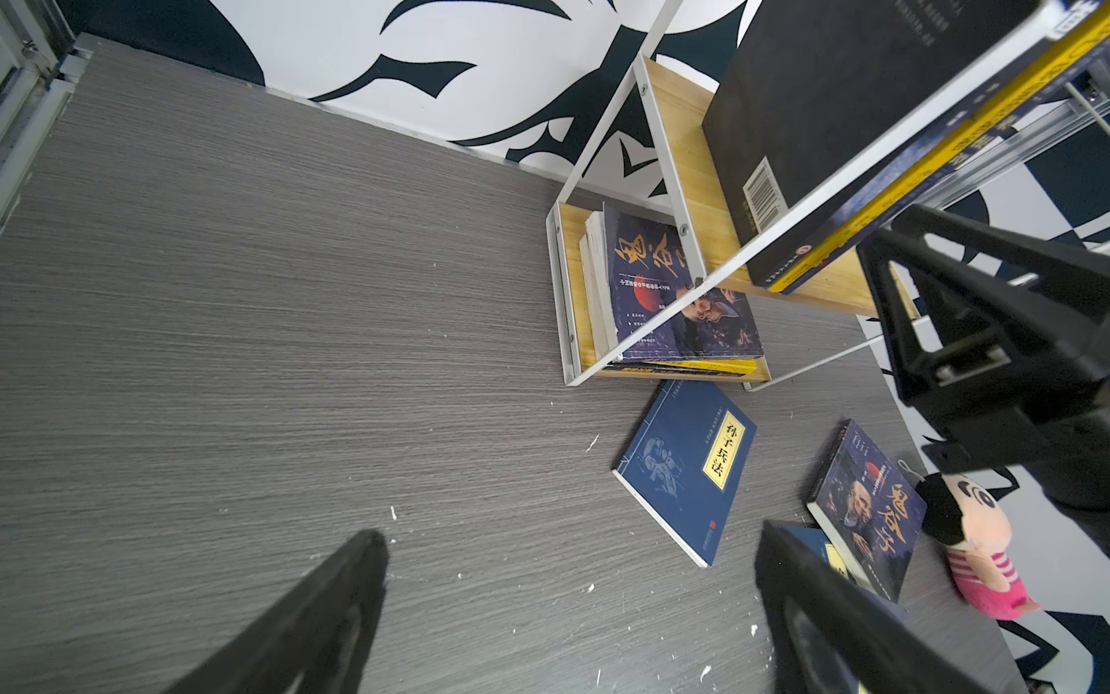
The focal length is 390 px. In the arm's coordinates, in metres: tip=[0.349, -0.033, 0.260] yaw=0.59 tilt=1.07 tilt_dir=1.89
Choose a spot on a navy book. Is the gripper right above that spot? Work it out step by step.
Navy book: at (711, 331)
Going straight down, the gripper lands at: (418, 572)
Error right in the picture ≈ 0.257 m
Error up in the picture ≈ 0.214 m
Picture right, in the arm's axes = (cos(yaw), sin(yaw)) = (cos(0.59), sin(0.59)) = (0.831, 0.556)
Picture up, in the arm's axes = (-sin(yaw), cos(yaw)) = (-0.556, 0.831)
Move = error right × picture right + error up × picture up = 0.257 × (0.831, 0.556) + 0.214 × (-0.556, 0.831) = (0.095, 0.321) m
Target = tip + move = (0.349, -0.033) + (0.095, 0.321) = (0.444, 0.288) m
Distance to move = √(0.095² + 0.321²) = 0.335 m
Lined up (within 0.02 m)? 0.335 ≥ 0.02, so no
